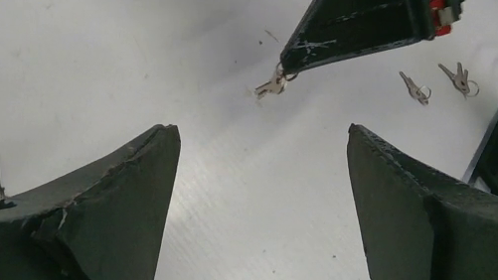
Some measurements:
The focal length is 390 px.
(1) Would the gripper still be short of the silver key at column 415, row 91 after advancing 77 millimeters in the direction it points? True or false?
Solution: true
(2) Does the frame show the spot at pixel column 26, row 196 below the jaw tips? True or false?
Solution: true
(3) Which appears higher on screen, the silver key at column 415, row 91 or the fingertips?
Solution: the silver key at column 415, row 91
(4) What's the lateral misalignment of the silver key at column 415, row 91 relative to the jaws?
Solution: right: 168 millimeters
